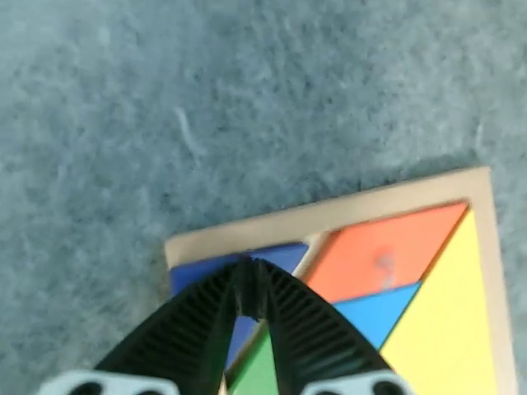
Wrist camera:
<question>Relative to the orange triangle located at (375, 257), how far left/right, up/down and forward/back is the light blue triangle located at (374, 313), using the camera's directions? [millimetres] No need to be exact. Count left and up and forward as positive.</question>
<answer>(+0, -21, +2)</answer>
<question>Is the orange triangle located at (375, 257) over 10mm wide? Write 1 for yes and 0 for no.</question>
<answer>1</answer>
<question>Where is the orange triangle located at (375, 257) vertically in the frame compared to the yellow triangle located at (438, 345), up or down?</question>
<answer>up</answer>
